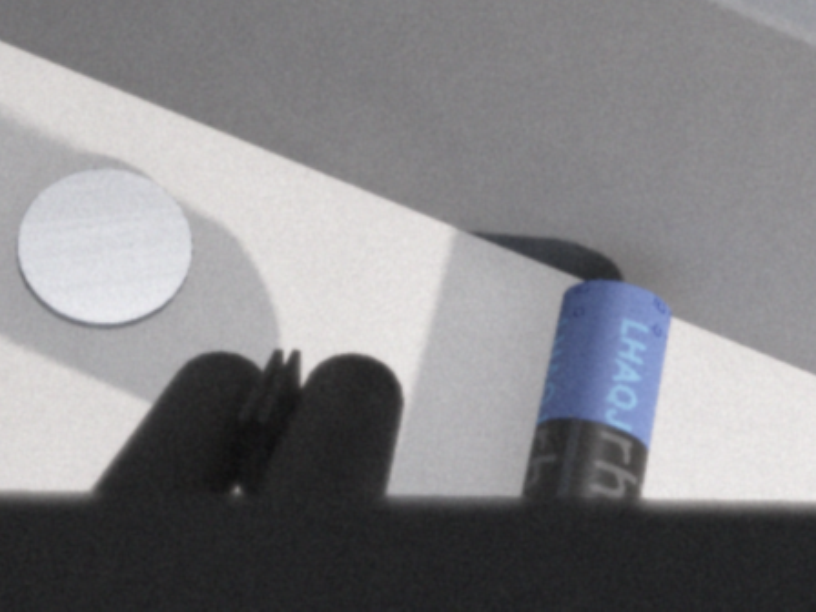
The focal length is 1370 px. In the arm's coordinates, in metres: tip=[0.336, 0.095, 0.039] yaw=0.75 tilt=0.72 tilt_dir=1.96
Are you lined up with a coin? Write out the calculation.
Coin: pixel (104, 248)
Going straight down, the gripper lands at: (277, 418)
Gap right in the image ≈ -0.023 m
Gap up in the image ≈ 0.018 m
Image right, in the arm's axes = (cos(yaw), sin(yaw)) = (cos(0.75), sin(0.75)) = (0.732, 0.682)
Image up, in the arm's axes = (-sin(yaw), cos(yaw)) = (-0.682, 0.732)
Move = gap right × image right + gap up × image up = -0.023 × (0.732, 0.682) + 0.018 × (-0.682, 0.732) = (-0.029, -0.003) m
Goal = tip + move = (0.336, 0.095) + (-0.029, -0.003) = (0.307, 0.092) m
Distance to move = √((-0.029)² + (-0.003)²) = 0.029 m
Lined up (within 0.02 m)? 0.029 ≥ 0.02, so no
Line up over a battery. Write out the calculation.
Battery: pixel (600, 394)
Going straight down, the gripper lands at: (277, 418)
Gap right in the image ≈ 0.036 m
Gap up in the image ≈ 0.002 m
Image right, in the arm's axes = (cos(yaw), sin(yaw)) = (cos(0.75), sin(0.75)) = (0.732, 0.682)
Image up, in the arm's axes = (-sin(yaw), cos(yaw)) = (-0.682, 0.732)
Move = gap right × image right + gap up × image up = 0.036 × (0.732, 0.682) + 0.002 × (-0.682, 0.732) = (0.025, 0.026) m
Goal = tip + move = (0.336, 0.095) + (0.025, 0.026) = (0.361, 0.121) m
Distance to move = √(0.025² + 0.026²) = 0.036 m
Lined up already (within 0.02 m)? 0.036 ≥ 0.02, so no
